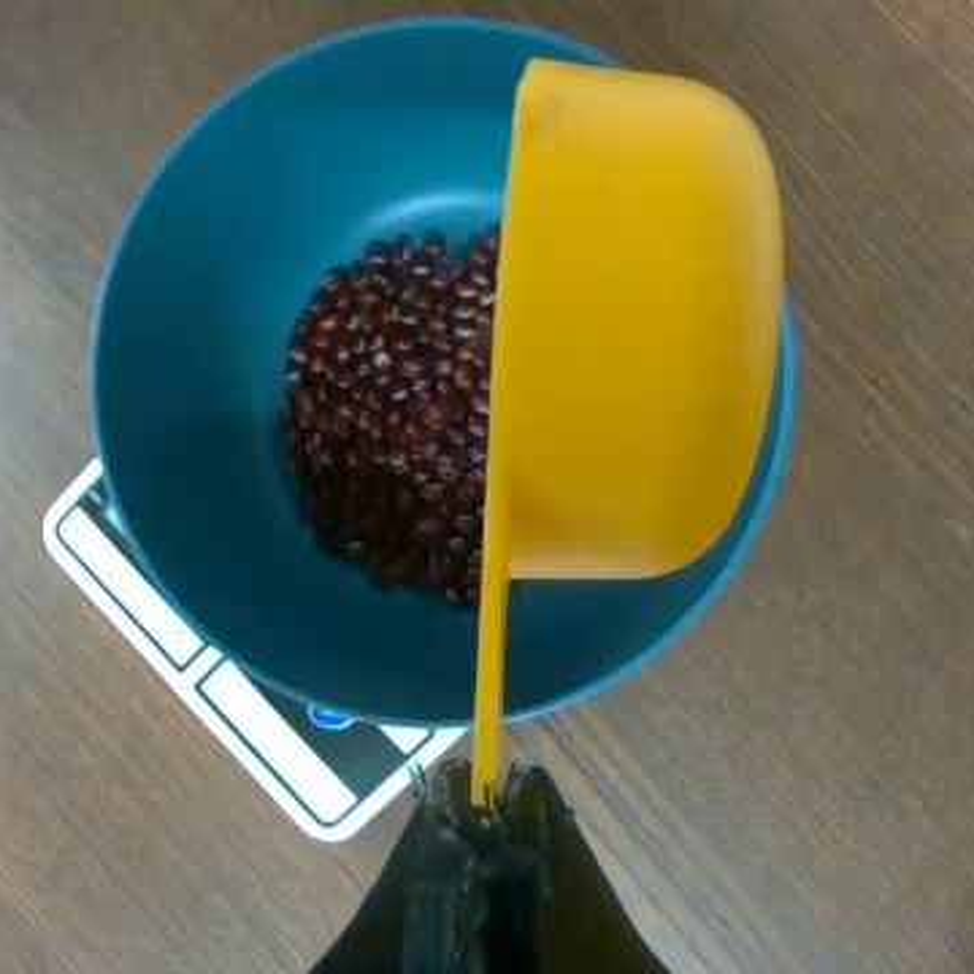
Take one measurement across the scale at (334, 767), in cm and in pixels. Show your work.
True size ≈ 15.3 cm
Opposite edges: (45, 530), (399, 792)
Size in pixels = √((399 − 45)² + (792 − 530)²) = 440 px
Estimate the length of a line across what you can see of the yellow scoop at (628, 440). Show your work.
True size ≈ 3.0 cm
Opposite edges: (491, 430), (756, 451)
Size in pixels = √((756 − 491)² + (451 − 430)²) = 266 px
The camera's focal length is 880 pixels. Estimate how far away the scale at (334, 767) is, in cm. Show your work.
Depth = focal length × true size / size in pixels = 880 × 15.3 / 440 = 30.6 cm
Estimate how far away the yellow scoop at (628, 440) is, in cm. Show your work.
Depth = focal length × true size / size in pixels = 880 × 3.0 / 266 = 9.9 cm
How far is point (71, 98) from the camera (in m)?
0.323
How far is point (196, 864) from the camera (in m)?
0.317
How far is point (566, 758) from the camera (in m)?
0.307
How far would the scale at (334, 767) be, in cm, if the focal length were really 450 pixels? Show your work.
Depth = focal length × true size / size in pixels = 450 × 15.3 / 440 = 15.6 cm
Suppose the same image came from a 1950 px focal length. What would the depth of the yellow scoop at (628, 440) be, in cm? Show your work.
Depth = focal length × true size / size in pixels = 1950 × 3.0 / 266 = 22.0 cm
